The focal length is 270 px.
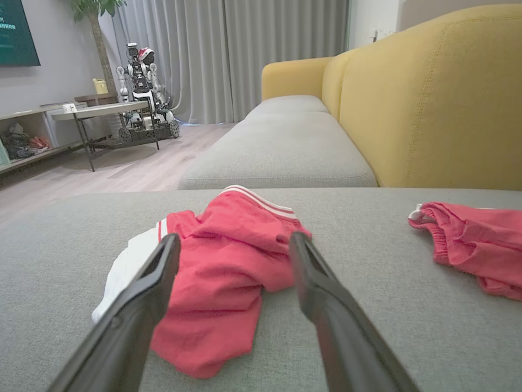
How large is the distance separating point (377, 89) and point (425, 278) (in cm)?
72.2

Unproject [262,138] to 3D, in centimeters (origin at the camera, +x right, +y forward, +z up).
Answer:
(0.6, 100.9, 20.4)

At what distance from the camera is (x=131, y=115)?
3055mm

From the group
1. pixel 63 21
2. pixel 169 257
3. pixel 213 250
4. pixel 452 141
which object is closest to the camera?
pixel 169 257

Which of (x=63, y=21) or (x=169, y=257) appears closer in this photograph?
(x=169, y=257)

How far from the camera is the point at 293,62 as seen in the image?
2.878m

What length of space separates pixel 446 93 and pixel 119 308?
0.697 metres

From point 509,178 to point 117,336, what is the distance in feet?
2.648

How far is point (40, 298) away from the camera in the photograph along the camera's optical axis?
285mm

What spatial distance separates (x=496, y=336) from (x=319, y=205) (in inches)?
10.45

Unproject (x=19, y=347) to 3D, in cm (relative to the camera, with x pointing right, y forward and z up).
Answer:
(-24.3, 23.3, -15.3)

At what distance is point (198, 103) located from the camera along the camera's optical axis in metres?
3.987

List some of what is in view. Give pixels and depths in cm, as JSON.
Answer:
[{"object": "yellow backrest", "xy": [455, 96], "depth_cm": 58.5}]

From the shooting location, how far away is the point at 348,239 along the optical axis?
1.174 feet

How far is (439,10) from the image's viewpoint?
126.0 cm

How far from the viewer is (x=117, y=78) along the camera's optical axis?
11.114 ft

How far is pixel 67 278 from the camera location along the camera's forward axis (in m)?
0.313

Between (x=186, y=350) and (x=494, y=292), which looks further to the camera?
(x=494, y=292)
